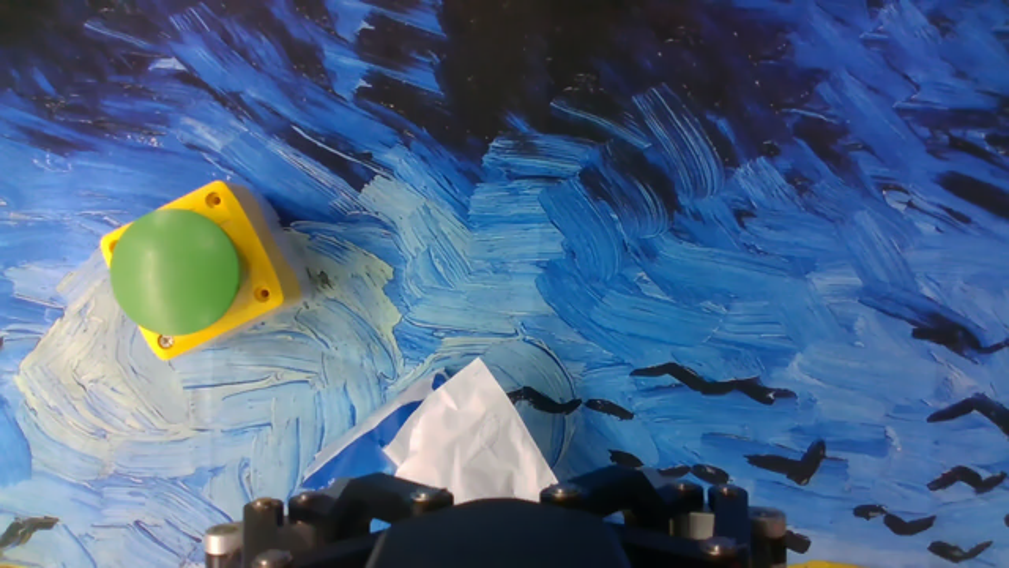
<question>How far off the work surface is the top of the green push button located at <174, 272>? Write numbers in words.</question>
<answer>three inches</answer>
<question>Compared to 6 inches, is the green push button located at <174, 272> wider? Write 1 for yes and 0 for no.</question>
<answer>0</answer>
